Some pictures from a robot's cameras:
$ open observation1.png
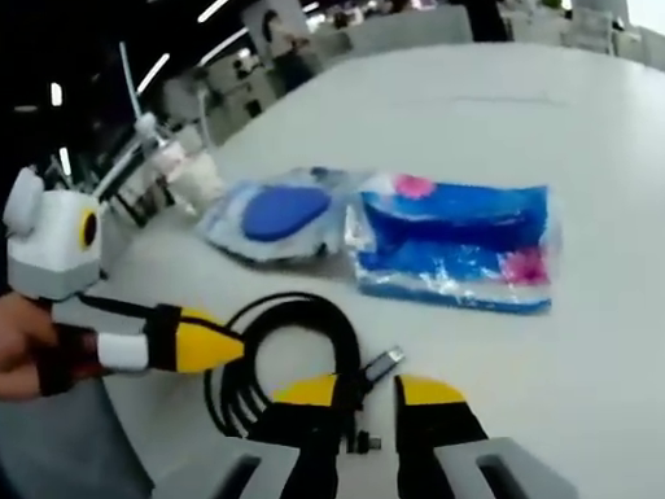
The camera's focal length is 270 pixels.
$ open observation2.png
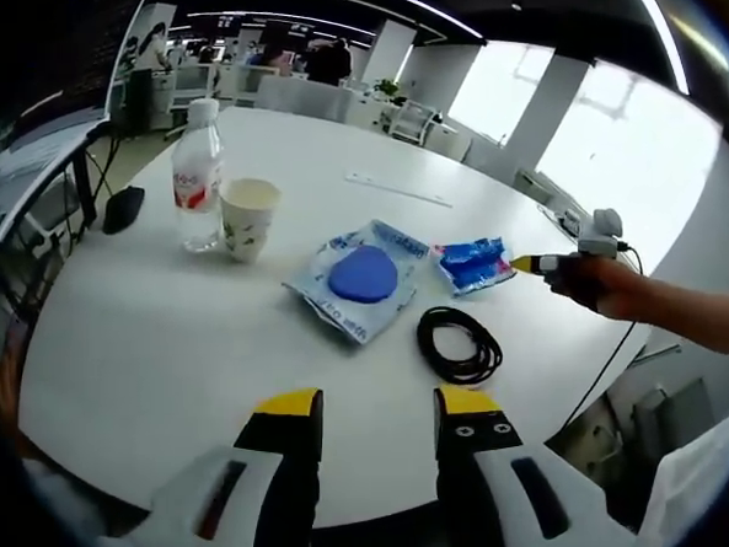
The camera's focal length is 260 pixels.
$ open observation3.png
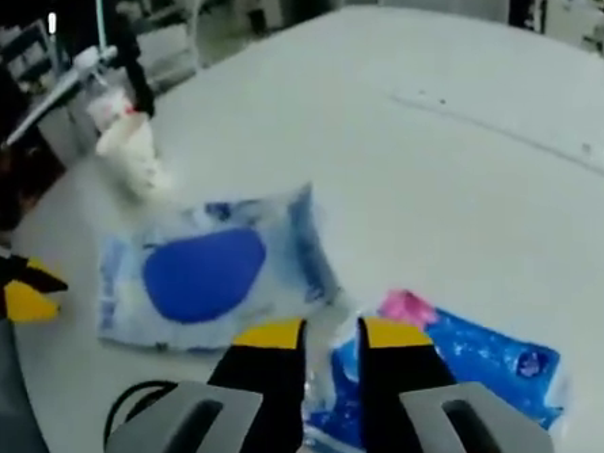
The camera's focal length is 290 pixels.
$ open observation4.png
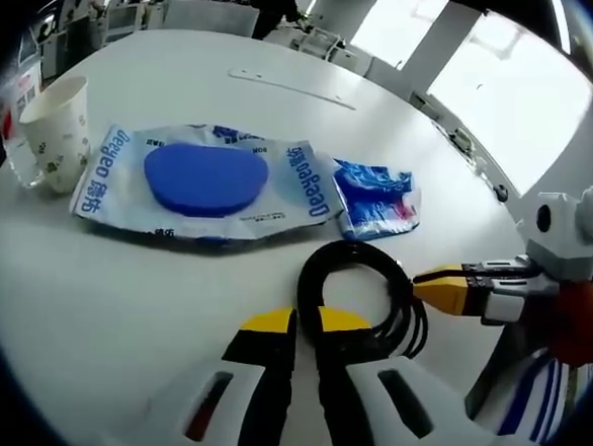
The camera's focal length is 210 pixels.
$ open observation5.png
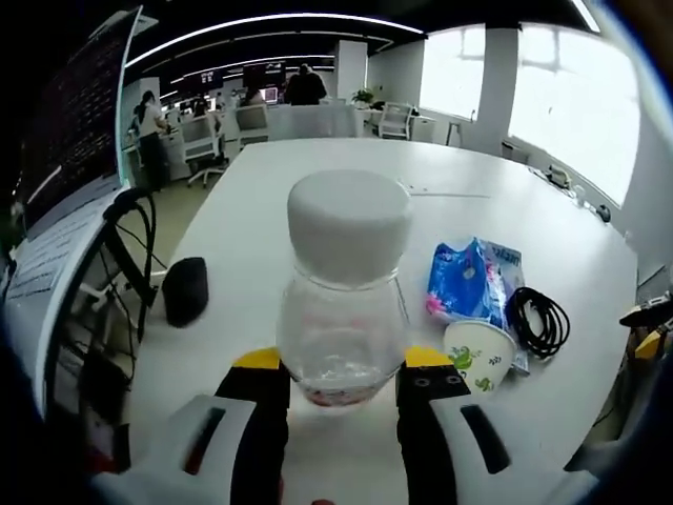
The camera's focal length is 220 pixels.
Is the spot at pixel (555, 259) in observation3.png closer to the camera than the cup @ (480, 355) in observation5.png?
no

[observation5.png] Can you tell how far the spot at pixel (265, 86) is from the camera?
235.1 cm

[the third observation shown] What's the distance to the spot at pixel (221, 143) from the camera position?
33.0 cm

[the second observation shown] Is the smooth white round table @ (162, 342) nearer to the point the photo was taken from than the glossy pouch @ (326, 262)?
yes

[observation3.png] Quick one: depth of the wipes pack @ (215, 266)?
20.7 cm

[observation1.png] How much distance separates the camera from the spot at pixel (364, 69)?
69.0 cm

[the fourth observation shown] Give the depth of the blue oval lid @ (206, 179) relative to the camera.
15.1 cm

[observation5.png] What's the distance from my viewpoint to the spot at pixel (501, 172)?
77.2 cm

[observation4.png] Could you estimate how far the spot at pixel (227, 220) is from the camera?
14.4 cm

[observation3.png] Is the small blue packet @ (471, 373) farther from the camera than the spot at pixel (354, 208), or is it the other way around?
the spot at pixel (354, 208)

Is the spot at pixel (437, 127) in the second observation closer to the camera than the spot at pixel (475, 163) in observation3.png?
no

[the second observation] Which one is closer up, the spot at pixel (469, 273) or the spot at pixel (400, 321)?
the spot at pixel (400, 321)

